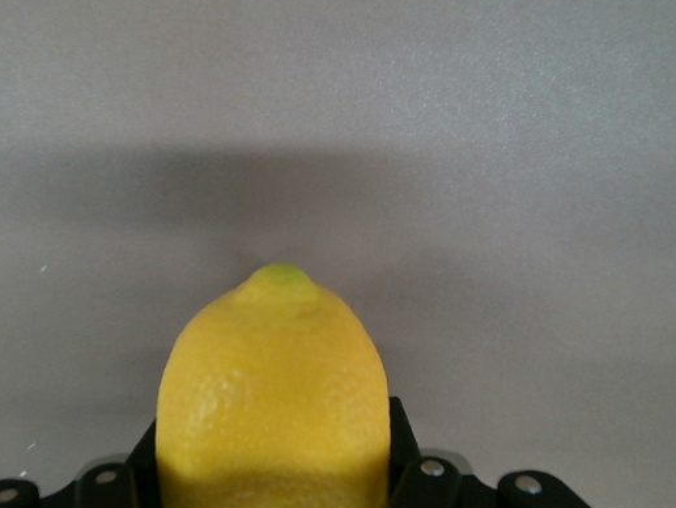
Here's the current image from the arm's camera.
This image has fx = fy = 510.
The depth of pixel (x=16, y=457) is 223 mm.
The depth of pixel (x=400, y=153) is 187 mm.
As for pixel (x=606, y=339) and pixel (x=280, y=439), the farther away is pixel (x=606, y=339).
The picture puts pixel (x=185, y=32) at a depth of 181 mm.
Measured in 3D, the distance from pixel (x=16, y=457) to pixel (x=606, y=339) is 256 mm.
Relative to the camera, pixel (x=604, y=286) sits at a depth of 194 mm.
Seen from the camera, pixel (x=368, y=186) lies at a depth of 190 mm.
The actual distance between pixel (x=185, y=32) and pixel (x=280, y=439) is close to 148 mm.
